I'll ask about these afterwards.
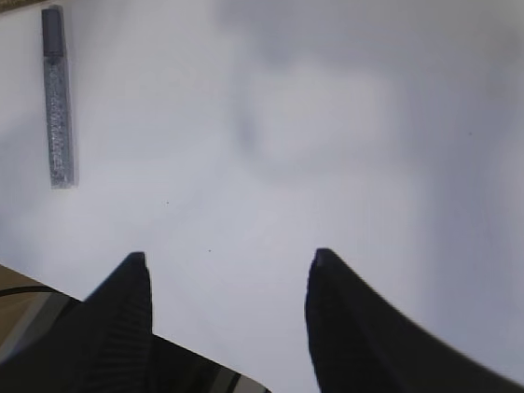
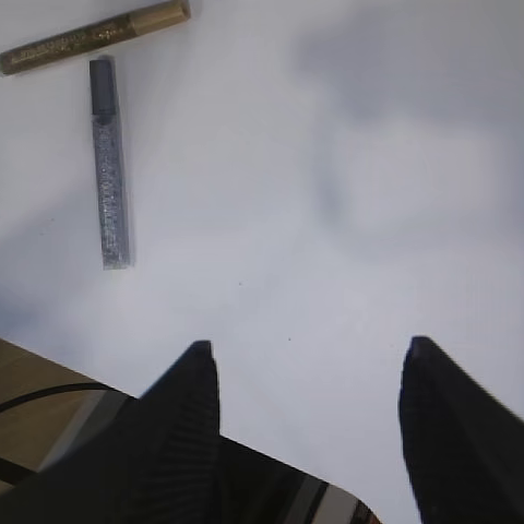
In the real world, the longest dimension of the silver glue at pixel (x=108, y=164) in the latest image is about 13 cm.
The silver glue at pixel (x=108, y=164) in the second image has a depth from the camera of 34 cm.
